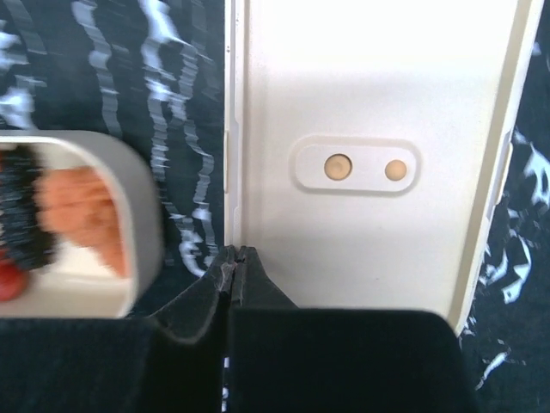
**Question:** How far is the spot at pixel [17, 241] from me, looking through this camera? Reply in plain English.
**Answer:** The estimated depth of the spot at pixel [17, 241] from the camera is 0.198 m.

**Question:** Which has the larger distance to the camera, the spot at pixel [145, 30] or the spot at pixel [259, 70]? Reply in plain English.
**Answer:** Seen from the camera, of the spot at pixel [145, 30] and the spot at pixel [259, 70] the further one is the spot at pixel [145, 30].

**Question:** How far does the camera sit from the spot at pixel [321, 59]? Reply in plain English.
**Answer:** From the viewpoint of this photo, the spot at pixel [321, 59] is 0.146 m away.

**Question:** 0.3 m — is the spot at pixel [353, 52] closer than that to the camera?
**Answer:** Yes.

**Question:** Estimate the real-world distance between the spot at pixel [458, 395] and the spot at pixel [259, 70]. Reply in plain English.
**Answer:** distance from the spot at pixel [458, 395] to the spot at pixel [259, 70] is roughly 0.139 m

